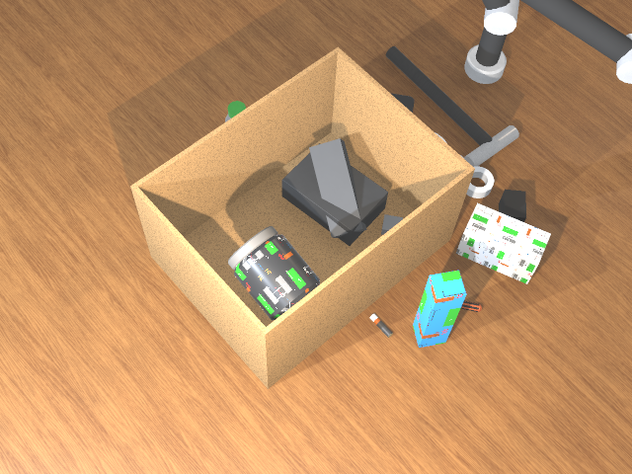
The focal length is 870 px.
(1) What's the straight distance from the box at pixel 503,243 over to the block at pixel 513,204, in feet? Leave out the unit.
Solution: 0.3
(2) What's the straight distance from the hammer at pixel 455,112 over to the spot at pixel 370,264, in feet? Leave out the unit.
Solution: 1.5
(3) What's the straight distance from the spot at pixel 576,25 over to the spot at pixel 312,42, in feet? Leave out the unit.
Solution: 1.6
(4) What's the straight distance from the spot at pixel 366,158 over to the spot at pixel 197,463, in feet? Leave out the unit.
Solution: 1.9
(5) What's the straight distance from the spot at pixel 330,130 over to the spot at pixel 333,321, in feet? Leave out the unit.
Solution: 1.3
